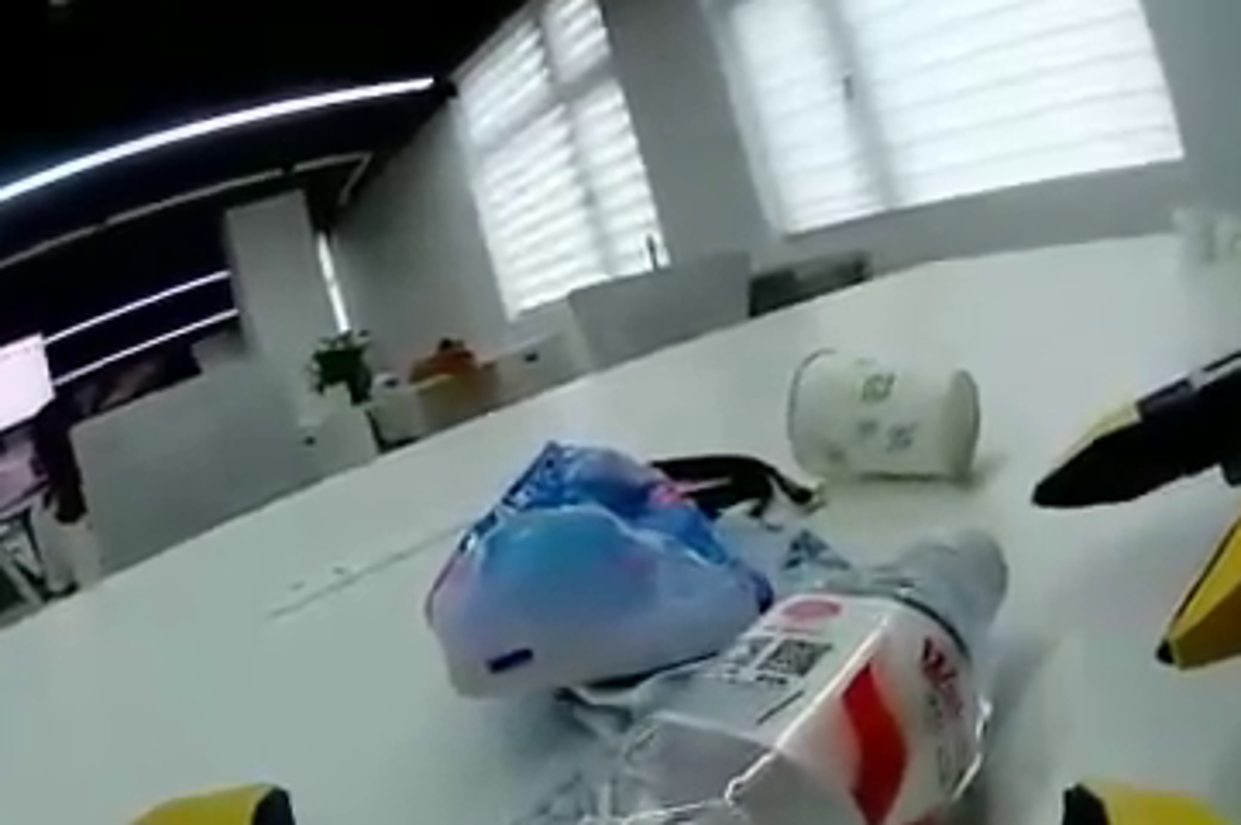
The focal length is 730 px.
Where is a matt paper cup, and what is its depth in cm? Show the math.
Position in the image: (881, 414)
Edges: (788, 417), (978, 417)
Span in pixels = 978 − 788 = 190 px
Physical span ≈ 9.8 cm
Distance = focal length × physical span / span in pixels = 730 × 9.8 / 190 = 37.7 cm
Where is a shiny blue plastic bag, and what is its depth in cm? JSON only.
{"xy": [582, 579], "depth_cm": 21.3}
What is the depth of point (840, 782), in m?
0.110
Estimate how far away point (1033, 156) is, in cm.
203.3
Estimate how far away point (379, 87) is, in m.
3.874
